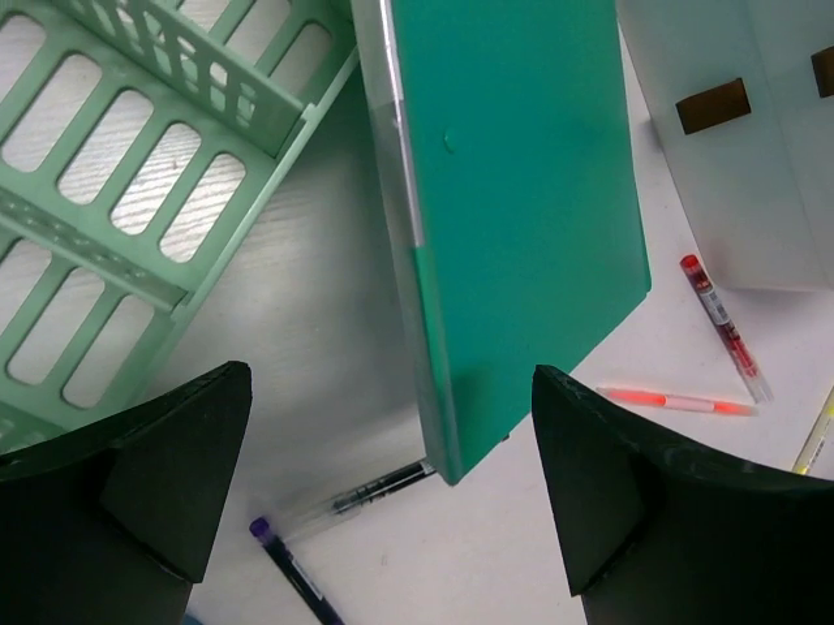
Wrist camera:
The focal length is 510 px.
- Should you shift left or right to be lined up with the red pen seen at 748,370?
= right
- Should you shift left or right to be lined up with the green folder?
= right
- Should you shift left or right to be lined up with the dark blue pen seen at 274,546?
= left
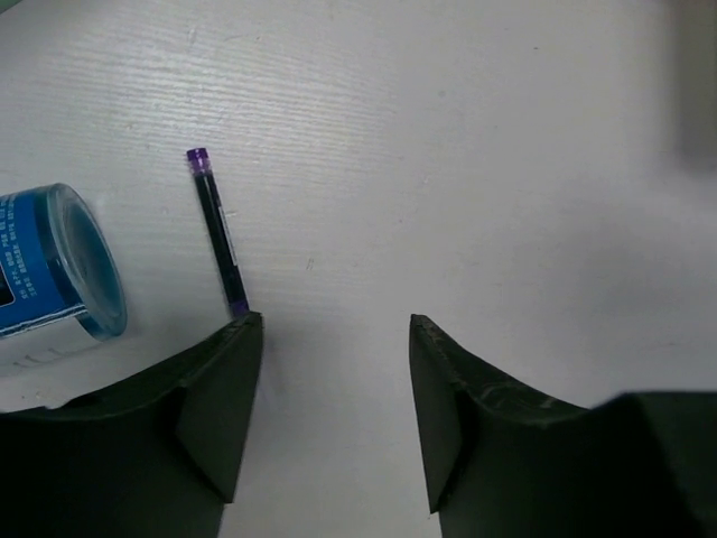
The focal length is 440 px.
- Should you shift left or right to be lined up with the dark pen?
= left
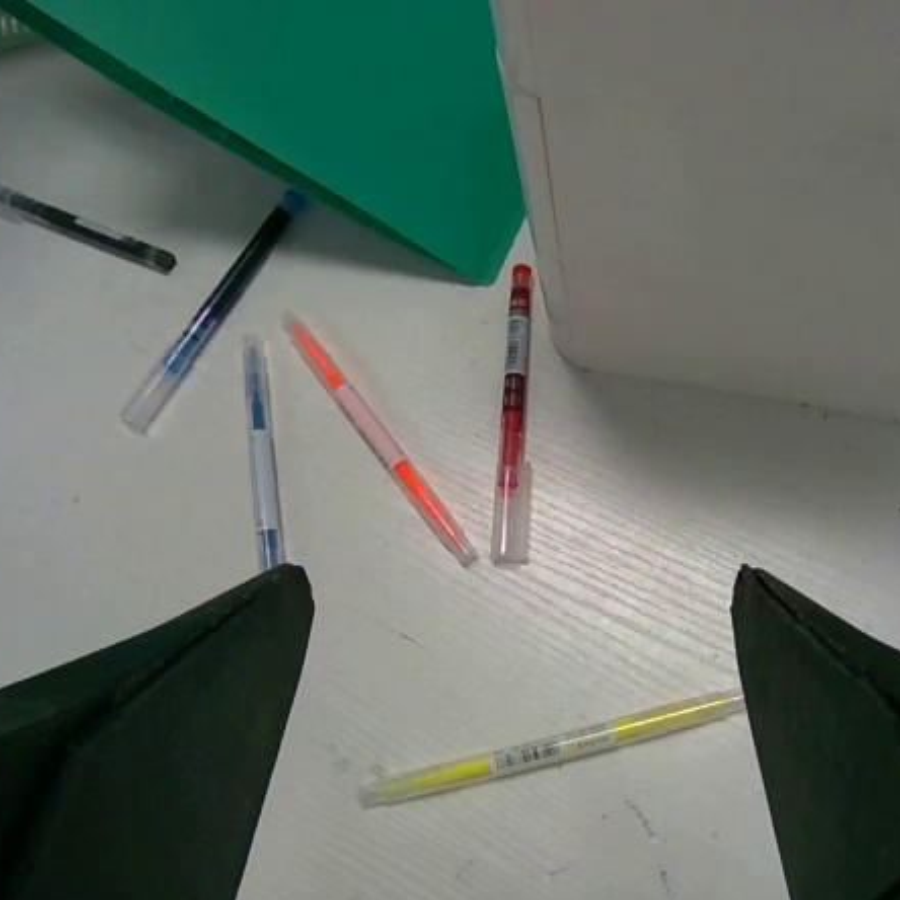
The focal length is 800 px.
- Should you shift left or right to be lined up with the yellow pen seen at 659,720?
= right
